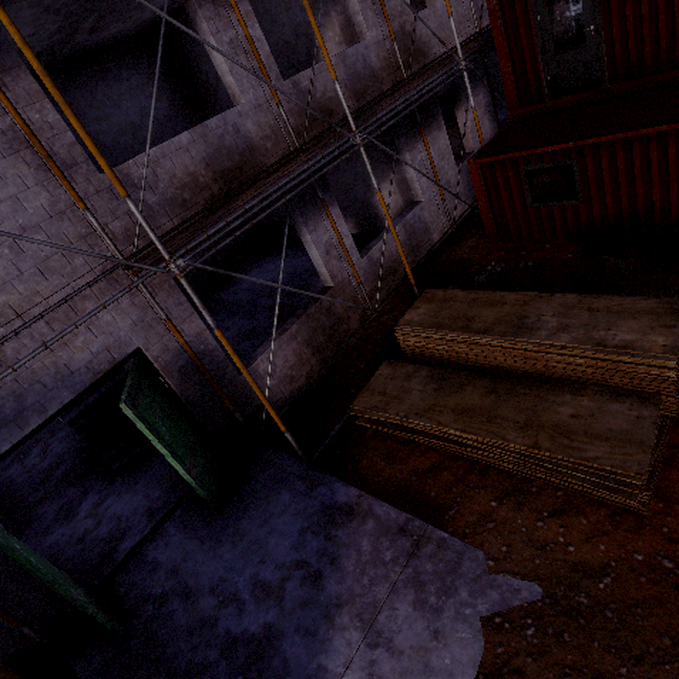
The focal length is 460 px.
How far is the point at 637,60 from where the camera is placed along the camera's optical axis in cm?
878

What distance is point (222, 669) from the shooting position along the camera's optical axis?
5789mm

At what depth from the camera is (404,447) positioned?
7.51 metres

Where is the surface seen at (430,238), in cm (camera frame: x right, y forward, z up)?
(253, 1240, 282)

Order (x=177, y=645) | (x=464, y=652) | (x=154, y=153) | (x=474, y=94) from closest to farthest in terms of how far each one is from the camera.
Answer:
1. (x=464, y=652)
2. (x=177, y=645)
3. (x=154, y=153)
4. (x=474, y=94)

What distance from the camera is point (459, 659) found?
500 centimetres

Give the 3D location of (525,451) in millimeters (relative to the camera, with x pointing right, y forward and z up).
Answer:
(2409, 5878, -1430)

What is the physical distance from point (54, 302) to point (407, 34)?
10006 mm

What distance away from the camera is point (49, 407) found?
6.47 meters

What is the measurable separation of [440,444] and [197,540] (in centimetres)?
413

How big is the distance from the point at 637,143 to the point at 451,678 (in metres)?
8.39

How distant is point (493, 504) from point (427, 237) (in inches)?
315

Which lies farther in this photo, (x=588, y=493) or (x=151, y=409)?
(x=151, y=409)

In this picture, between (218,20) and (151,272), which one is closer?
(151,272)

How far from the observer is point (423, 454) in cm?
725

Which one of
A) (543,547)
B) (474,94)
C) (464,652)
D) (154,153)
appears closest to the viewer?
(464,652)

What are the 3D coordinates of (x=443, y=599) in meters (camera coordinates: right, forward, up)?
(1.24, 5.49, -3.05)

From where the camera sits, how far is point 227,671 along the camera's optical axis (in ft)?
18.9

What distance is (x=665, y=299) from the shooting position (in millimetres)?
6161

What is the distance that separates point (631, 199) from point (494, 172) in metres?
2.65

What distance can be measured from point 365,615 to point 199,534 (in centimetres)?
313

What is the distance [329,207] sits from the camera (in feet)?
31.7

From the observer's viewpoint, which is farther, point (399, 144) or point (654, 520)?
point (399, 144)
